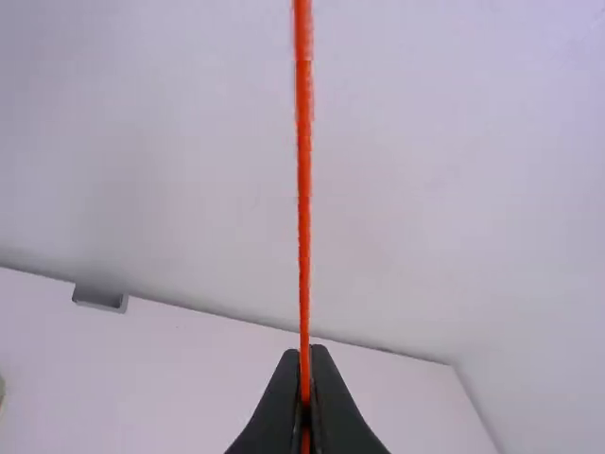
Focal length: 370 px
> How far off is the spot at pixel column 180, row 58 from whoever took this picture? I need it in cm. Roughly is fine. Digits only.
36
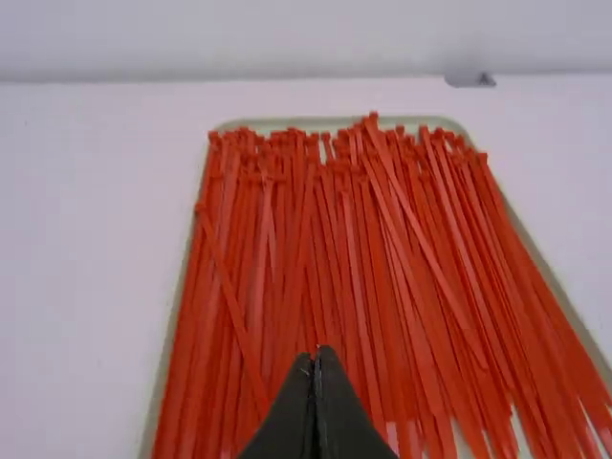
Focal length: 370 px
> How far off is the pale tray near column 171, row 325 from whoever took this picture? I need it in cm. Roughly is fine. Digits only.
24
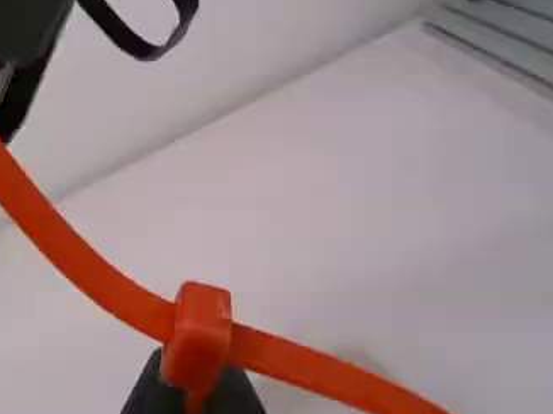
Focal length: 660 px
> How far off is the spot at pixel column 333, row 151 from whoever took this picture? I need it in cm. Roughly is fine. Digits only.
74
